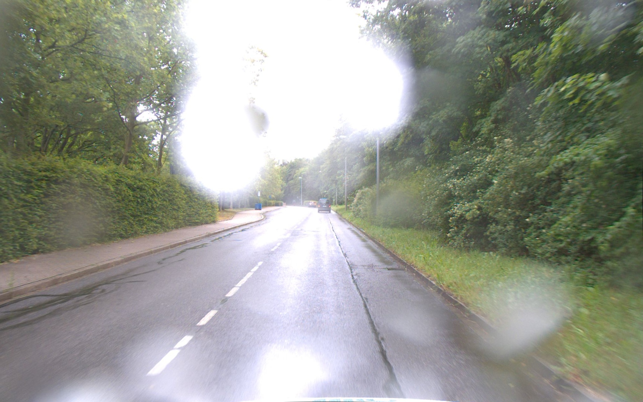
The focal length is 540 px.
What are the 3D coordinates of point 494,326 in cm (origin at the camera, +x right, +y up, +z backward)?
(209, -153, -676)

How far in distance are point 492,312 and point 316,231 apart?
776 inches

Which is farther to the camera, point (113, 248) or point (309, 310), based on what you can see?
point (113, 248)

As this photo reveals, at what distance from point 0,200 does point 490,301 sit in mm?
10747

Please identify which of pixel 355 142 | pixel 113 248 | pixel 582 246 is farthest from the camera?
pixel 355 142

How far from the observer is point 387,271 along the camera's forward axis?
11.9 m

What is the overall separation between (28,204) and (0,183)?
1272 millimetres

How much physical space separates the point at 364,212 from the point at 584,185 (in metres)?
25.9

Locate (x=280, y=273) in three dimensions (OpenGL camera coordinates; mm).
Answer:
(-970, -1502, -11220)

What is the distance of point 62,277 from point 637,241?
32.0 feet

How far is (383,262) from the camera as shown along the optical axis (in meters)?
13.7

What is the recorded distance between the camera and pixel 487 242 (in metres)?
12.9

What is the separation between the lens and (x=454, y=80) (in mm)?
15413

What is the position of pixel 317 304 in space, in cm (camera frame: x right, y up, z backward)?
(-14, -150, -799)

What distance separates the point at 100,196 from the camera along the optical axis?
17.1 metres

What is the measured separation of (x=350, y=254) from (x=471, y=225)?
181 inches

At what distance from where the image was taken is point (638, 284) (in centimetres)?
707

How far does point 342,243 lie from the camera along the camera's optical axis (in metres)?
19.7

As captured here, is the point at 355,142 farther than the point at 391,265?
Yes

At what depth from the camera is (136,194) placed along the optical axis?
2020cm

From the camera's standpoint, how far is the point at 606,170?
7071 mm

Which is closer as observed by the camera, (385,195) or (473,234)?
(473,234)

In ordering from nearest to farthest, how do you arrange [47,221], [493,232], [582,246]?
[582,246] → [493,232] → [47,221]
